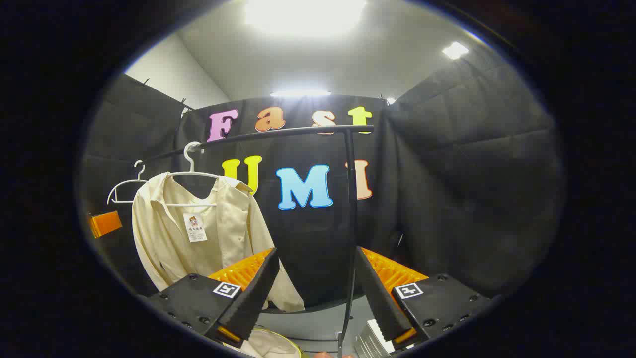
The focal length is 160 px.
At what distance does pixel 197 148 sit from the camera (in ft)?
1.08

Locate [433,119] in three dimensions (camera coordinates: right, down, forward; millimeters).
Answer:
(623, -398, 647)

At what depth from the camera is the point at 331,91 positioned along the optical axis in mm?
2301

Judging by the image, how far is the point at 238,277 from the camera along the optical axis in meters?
0.08

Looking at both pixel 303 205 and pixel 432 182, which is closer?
pixel 432 182

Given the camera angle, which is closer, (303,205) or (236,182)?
(236,182)

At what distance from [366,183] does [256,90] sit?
249.3cm

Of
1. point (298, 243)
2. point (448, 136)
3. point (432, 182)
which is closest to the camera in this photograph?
point (448, 136)

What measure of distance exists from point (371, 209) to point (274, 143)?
2.814ft

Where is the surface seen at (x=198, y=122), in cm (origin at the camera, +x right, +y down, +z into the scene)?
(-102.6, -58.7, 97.2)

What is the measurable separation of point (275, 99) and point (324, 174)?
0.80 metres

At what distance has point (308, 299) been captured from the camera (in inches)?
36.97

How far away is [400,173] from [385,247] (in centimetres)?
63.3

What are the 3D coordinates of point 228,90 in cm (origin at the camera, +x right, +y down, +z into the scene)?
(-157.2, -180.8, 198.5)

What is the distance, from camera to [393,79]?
1.84 m

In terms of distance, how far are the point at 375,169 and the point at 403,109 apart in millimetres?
543

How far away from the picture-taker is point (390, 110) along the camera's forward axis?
3.471ft

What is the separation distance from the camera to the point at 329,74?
6.152ft

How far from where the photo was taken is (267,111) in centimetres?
107.3

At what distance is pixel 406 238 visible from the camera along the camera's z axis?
0.94 meters

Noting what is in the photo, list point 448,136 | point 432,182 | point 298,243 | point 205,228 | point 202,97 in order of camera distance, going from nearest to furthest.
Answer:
point 205,228
point 448,136
point 432,182
point 298,243
point 202,97

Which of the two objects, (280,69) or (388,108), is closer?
(388,108)

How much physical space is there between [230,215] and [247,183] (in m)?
0.65
